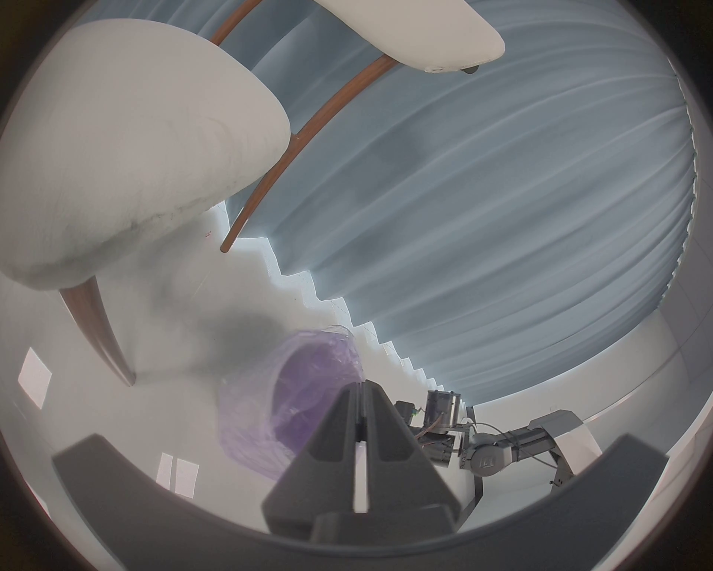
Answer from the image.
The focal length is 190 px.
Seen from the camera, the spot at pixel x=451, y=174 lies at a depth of 45.6 cm.
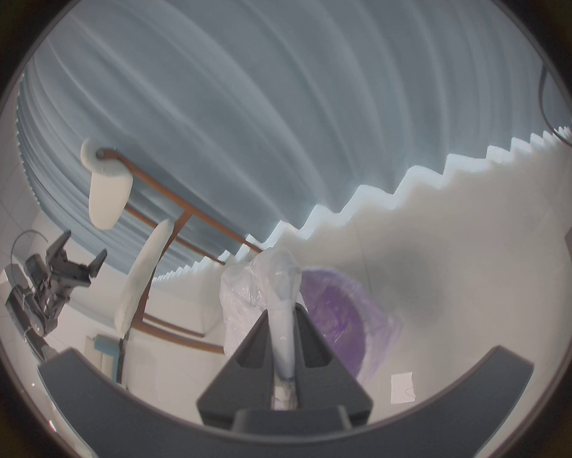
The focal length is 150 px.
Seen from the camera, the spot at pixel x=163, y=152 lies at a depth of 39.1 cm.
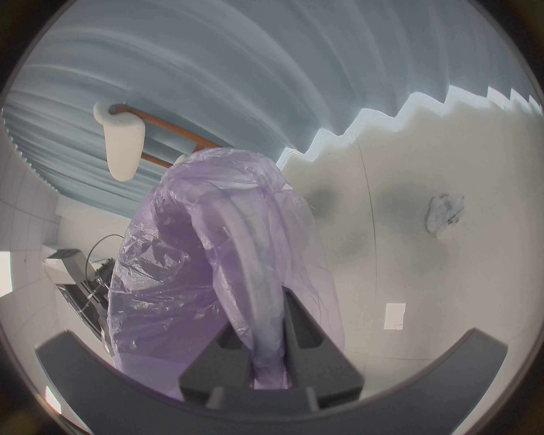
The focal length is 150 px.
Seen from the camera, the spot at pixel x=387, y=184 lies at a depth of 36.3 cm.
